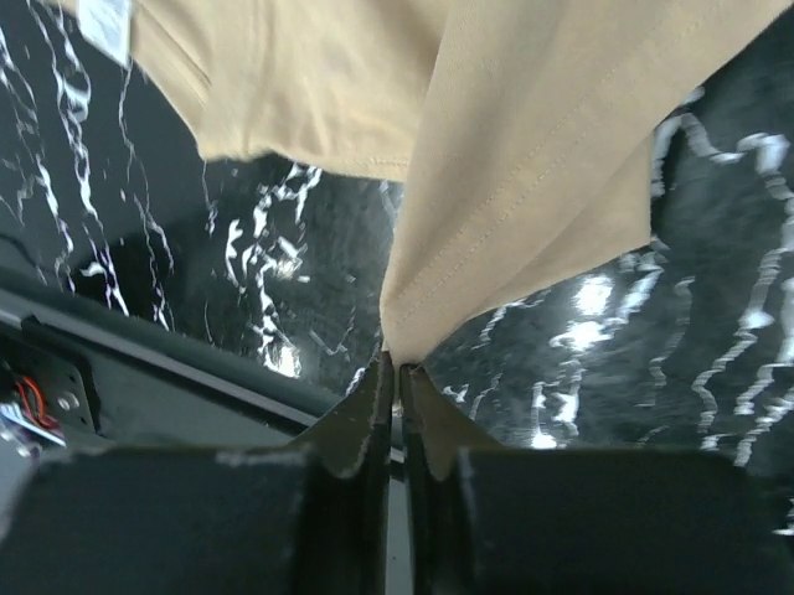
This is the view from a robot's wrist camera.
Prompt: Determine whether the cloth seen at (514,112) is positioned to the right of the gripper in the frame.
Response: Yes

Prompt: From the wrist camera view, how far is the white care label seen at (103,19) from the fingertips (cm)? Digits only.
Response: 22.1

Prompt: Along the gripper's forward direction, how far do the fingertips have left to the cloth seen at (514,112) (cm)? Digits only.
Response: 7.1

